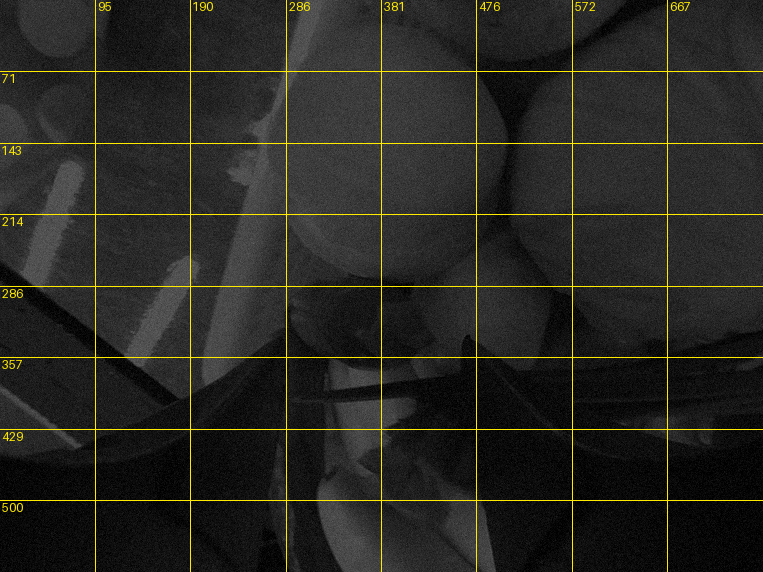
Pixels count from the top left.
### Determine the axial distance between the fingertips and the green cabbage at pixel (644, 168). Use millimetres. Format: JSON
{"answer_mm": 14}

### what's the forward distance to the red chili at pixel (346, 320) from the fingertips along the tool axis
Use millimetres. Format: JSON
{"answer_mm": 8}

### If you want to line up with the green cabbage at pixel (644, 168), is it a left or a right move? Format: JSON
{"answer": "right"}

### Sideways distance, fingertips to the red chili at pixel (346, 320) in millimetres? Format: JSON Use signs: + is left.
{"left_mm": 9}

